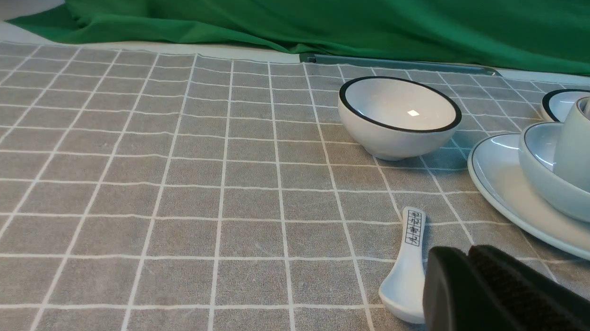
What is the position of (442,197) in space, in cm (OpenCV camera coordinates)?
(12.8, 2.8, 37.0)

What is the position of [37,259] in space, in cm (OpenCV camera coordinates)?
(-16.2, 5.9, 26.9)

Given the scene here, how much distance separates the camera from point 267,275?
27.9 centimetres

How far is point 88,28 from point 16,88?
14.6 centimetres

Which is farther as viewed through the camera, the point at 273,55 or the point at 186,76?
the point at 273,55

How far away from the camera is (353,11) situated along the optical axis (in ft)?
1.961

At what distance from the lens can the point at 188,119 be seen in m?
0.427

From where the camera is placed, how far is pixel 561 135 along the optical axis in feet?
1.169

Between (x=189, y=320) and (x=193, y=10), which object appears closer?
(x=189, y=320)

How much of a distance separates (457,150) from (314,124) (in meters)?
0.149

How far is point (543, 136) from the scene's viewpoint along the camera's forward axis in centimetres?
39.3

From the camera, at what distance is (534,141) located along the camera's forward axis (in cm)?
38.3

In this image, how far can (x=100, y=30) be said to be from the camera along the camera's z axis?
21.64 inches

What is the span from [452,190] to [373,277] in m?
0.136

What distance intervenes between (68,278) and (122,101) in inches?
8.92

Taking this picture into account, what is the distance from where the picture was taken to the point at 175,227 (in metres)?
0.304

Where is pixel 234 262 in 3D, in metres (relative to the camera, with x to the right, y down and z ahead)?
(-0.041, 0.065, 0.285)

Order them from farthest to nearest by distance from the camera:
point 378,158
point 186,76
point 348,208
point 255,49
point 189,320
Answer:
point 255,49 > point 186,76 > point 378,158 > point 348,208 > point 189,320

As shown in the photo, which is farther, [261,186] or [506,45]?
[506,45]

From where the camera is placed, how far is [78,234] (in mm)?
290

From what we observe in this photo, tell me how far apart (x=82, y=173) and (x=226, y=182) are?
0.113 m

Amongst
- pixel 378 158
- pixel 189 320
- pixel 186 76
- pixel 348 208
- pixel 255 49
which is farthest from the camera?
pixel 255 49

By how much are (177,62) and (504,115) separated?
40.6cm
